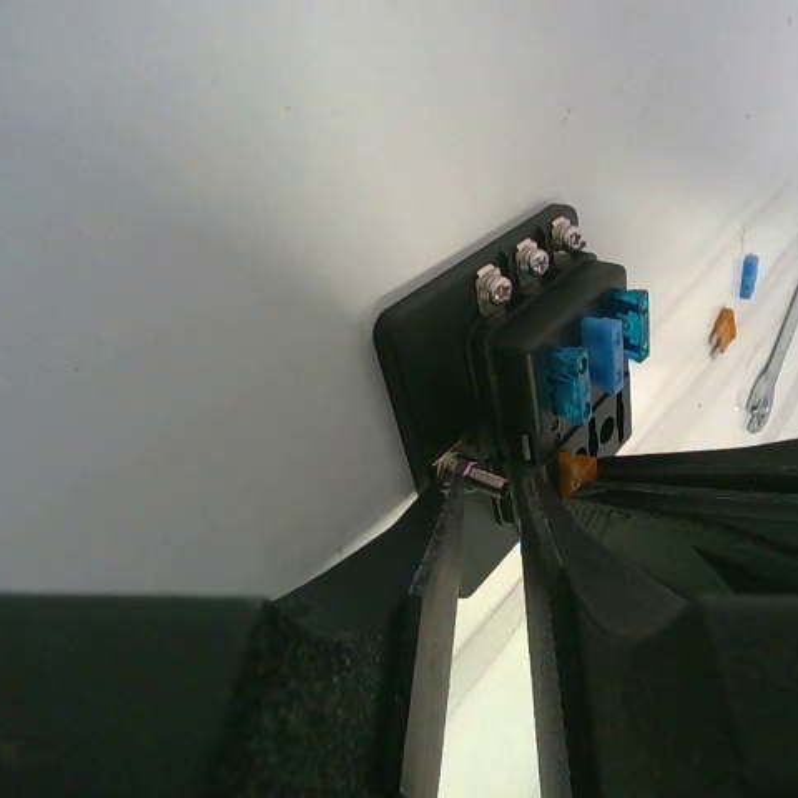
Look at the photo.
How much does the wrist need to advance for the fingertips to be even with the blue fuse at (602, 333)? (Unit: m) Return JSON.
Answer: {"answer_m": 0.017}
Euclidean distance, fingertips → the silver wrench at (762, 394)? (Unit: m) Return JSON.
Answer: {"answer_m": 0.287}
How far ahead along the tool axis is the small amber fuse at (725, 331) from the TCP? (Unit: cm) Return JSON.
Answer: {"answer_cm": 13.4}
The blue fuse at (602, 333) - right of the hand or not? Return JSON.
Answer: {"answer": true}
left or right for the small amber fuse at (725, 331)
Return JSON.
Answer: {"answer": "right"}
